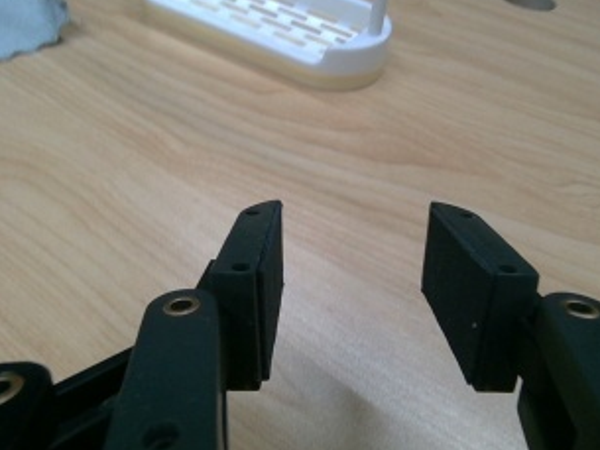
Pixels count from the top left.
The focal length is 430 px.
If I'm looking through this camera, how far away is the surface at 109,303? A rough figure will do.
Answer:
14 centimeters
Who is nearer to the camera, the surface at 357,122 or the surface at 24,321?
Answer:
the surface at 24,321
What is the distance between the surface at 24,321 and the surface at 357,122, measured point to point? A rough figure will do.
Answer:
16 centimeters
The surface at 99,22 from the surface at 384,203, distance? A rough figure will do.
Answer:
22 centimeters
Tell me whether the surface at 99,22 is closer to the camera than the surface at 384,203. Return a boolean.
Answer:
false
